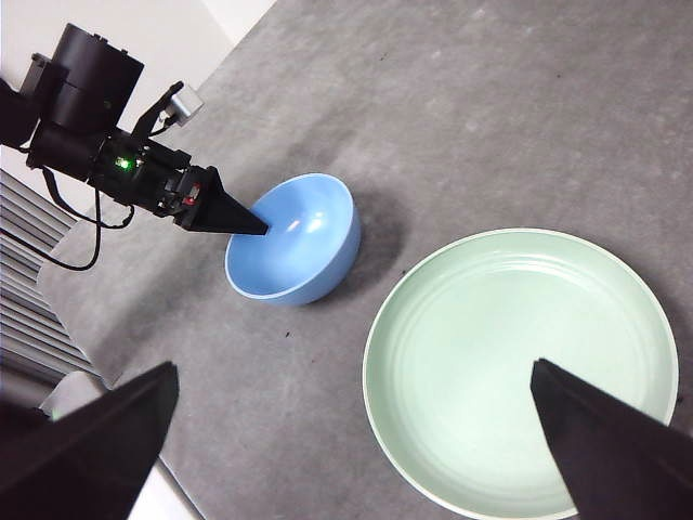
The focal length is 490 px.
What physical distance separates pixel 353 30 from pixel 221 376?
1.638 ft

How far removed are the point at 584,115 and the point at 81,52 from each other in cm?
40.8

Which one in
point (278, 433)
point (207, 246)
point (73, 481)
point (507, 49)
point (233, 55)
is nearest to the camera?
point (73, 481)

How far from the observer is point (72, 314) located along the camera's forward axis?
62.4 centimetres

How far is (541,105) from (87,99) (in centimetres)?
38.6

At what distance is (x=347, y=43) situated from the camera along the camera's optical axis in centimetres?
67.3

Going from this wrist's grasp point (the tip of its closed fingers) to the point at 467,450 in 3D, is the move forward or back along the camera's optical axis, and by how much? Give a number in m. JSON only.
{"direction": "forward", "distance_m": 0.199}

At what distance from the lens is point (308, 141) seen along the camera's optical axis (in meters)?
0.595

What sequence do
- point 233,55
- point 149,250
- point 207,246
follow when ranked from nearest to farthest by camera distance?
1. point 207,246
2. point 149,250
3. point 233,55

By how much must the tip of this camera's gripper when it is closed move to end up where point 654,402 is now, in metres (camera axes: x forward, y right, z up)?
(0.158, 0.171, -0.053)

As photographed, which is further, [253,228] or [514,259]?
[253,228]

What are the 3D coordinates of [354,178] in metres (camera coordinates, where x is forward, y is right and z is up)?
(0.521, -0.001, 0.086)

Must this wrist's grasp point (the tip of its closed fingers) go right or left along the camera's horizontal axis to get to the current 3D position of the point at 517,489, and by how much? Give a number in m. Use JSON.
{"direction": "right", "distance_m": 0.098}

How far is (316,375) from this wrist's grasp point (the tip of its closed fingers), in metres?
0.297

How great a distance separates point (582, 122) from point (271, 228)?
0.986 ft

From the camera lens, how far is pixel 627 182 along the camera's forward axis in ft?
1.234

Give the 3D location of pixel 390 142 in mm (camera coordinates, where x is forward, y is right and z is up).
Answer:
(525, 38, 125)

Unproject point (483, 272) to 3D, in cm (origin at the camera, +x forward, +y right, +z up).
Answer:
(38.0, 10.0, -1.1)

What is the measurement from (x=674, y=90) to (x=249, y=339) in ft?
1.396

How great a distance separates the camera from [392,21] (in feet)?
2.134

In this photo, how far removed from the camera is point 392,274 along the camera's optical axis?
0.430 meters

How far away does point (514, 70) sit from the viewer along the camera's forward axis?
0.495 metres

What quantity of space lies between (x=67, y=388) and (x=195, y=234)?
223mm

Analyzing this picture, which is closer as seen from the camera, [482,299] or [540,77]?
[482,299]

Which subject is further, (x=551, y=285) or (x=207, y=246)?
(x=207, y=246)

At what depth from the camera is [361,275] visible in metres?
0.445

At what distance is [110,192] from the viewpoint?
406 mm
